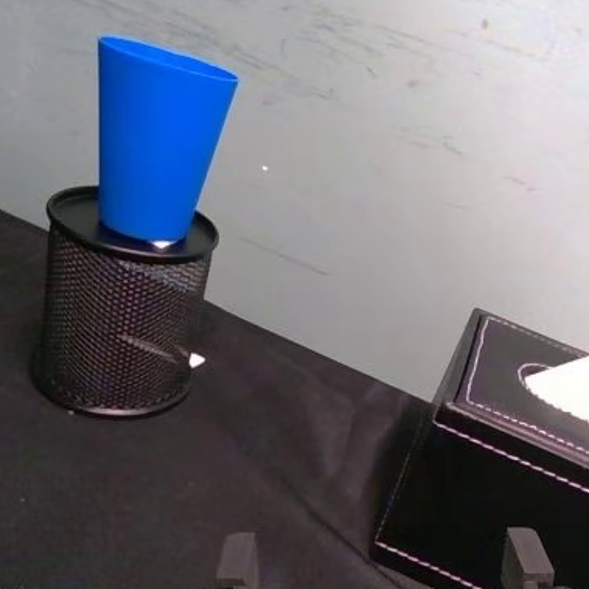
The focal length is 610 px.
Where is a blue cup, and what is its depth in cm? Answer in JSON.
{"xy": [167, 100], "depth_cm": 25.8}
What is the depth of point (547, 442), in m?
0.25
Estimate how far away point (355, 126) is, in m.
0.64
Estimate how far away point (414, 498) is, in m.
0.28
